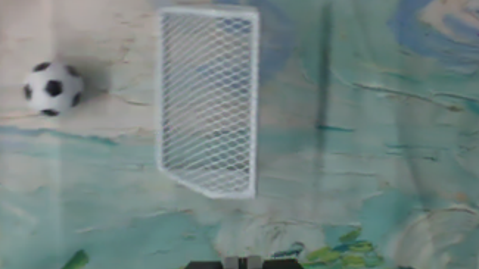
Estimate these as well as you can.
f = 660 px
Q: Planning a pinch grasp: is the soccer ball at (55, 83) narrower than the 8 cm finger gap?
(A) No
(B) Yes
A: B
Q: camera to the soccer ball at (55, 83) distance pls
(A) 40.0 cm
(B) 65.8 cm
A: A
